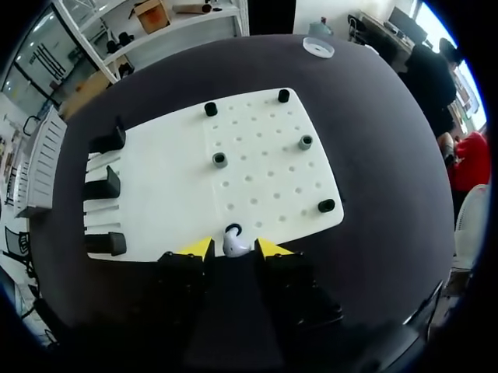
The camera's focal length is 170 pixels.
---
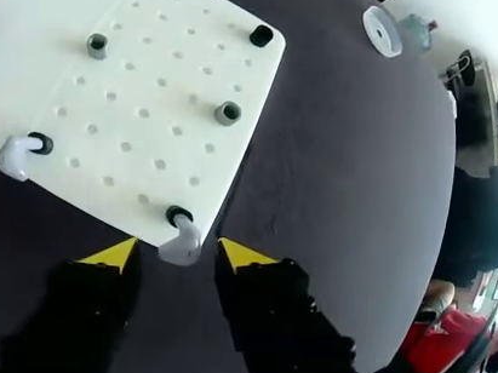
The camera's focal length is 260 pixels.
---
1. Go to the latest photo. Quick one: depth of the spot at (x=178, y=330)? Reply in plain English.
The spot at (x=178, y=330) appears at a camera distance of 140 mm.
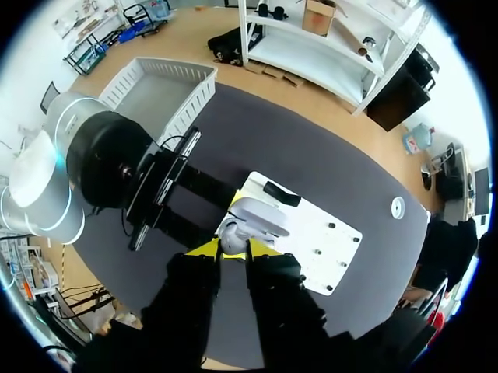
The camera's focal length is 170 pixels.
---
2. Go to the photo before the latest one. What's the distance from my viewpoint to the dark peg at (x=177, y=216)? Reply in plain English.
The dark peg at (x=177, y=216) is at a depth of 119 mm.
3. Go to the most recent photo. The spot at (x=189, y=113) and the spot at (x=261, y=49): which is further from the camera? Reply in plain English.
Between the spot at (x=189, y=113) and the spot at (x=261, y=49), the greater distance from the camera belongs to the spot at (x=261, y=49).
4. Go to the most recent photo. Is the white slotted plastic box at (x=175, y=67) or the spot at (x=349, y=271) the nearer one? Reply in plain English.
Of the white slotted plastic box at (x=175, y=67) and the spot at (x=349, y=271), the one in front from the camera's view is the spot at (x=349, y=271).
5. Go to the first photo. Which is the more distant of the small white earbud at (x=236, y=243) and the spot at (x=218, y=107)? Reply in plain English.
Of the small white earbud at (x=236, y=243) and the spot at (x=218, y=107), the one farther from the camera is the spot at (x=218, y=107).
